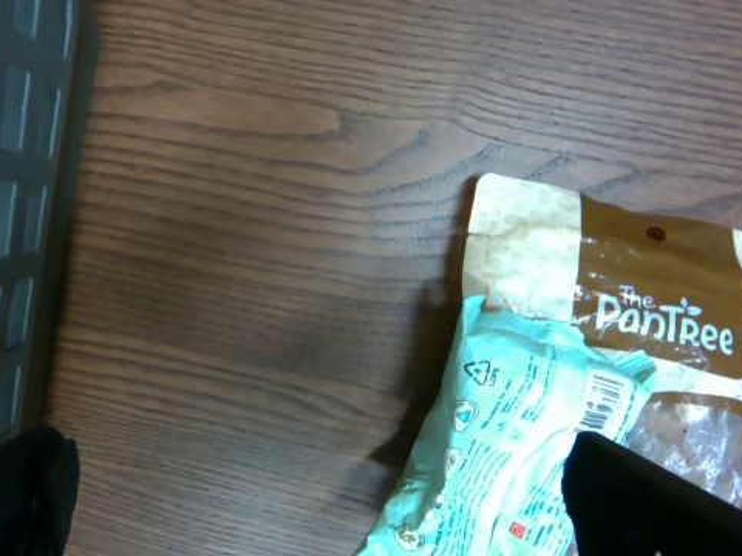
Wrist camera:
[request] Mirror the photo across its vertical centre line. From the pale green packet at 532,388, which way is the brown Pantree pouch now, left or right?
[reply] left
[request] If my eyes are on the brown Pantree pouch and I'm where the camera is, should I glance right or left to spot the pale green packet at 532,388?
[reply] left
